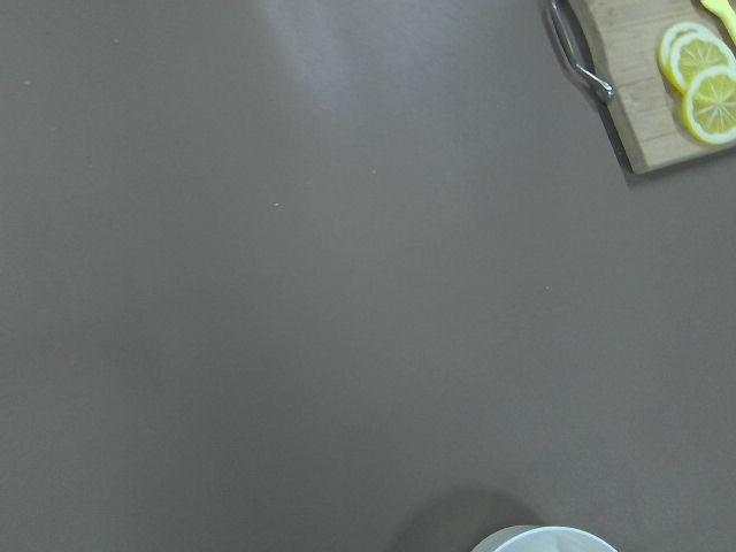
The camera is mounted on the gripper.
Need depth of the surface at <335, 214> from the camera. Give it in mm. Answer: 364 mm
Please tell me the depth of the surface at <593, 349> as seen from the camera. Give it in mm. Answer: 378 mm
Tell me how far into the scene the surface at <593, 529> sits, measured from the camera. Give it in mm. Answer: 358 mm
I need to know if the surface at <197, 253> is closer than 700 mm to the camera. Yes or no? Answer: Yes
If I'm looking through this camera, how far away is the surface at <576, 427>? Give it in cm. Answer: 36.7 cm
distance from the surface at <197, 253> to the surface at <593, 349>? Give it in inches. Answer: 11.0 in
